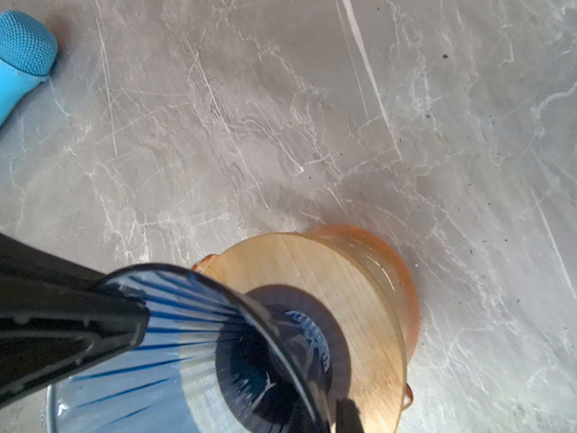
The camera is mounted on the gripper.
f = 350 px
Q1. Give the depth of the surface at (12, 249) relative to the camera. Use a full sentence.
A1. The distance between the lens and the surface at (12, 249) is 99 millimeters.

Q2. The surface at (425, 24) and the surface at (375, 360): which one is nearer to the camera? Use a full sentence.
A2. In this photo, of the surface at (425, 24) and the surface at (375, 360), the one closer to the camera is the surface at (375, 360).

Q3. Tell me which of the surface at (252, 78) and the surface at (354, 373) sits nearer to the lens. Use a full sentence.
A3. In the comparison between the surface at (252, 78) and the surface at (354, 373), the closer to the camera is the surface at (354, 373).

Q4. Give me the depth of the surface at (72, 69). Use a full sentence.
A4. The z-distance from the camera to the surface at (72, 69) is 345 millimeters.

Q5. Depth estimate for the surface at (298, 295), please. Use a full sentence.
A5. From where the picture was taken, the surface at (298, 295) is about 143 millimeters away.

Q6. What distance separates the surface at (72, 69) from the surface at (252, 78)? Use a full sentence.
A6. The vector from the surface at (72, 69) to the surface at (252, 78) has a length of 182 millimeters.

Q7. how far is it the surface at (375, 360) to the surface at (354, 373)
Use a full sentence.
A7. The estimated distance from the surface at (354, 373) to the surface at (375, 360) is 9 millimeters.

